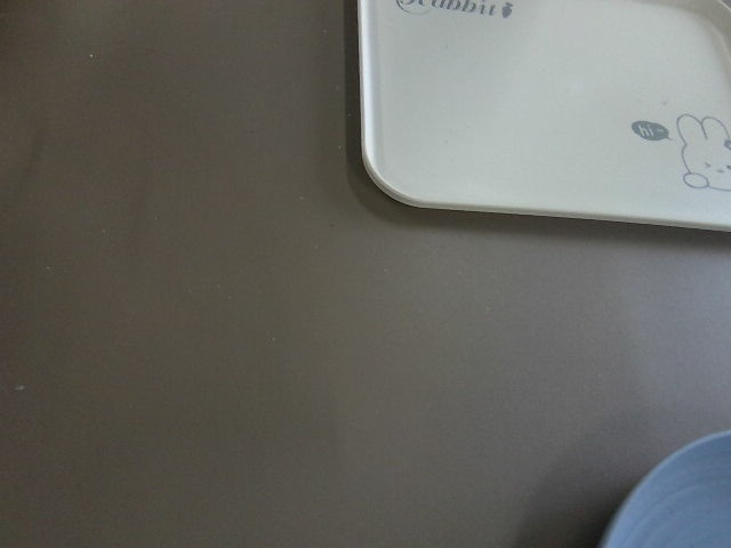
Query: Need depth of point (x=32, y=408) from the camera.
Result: Its depth is about 22.4 centimetres.
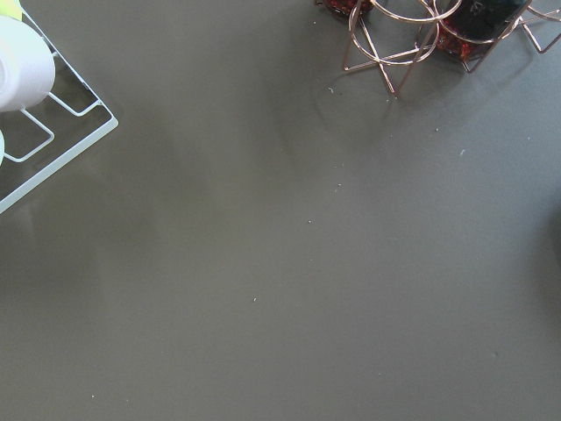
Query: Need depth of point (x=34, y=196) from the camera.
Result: Its depth is about 40.5 centimetres.
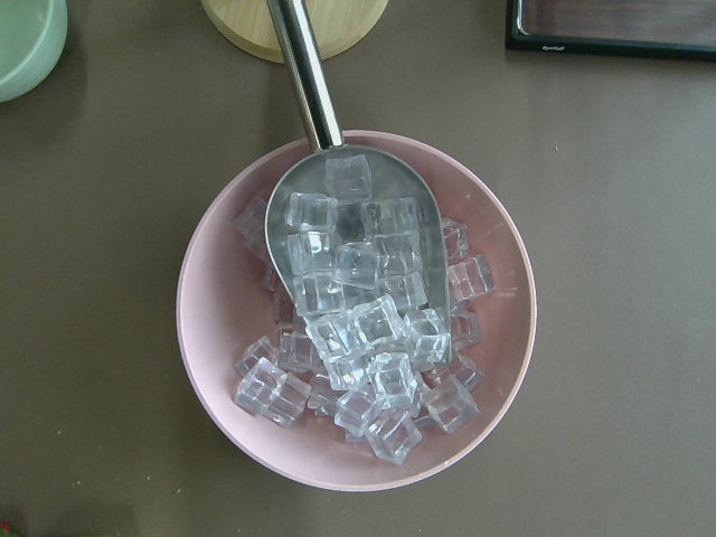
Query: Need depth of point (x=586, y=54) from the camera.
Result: Its depth is about 39.0 centimetres.
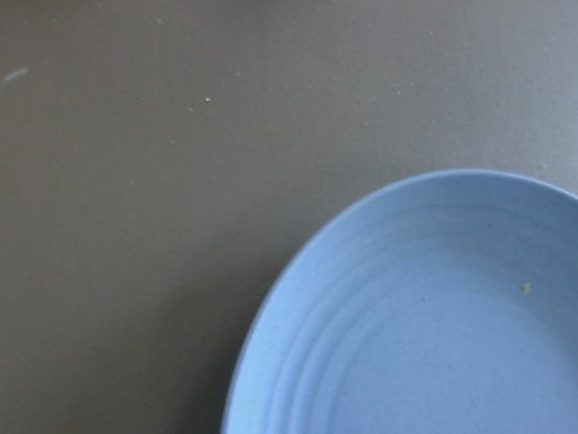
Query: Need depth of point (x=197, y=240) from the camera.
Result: Its depth is about 21.3 centimetres.
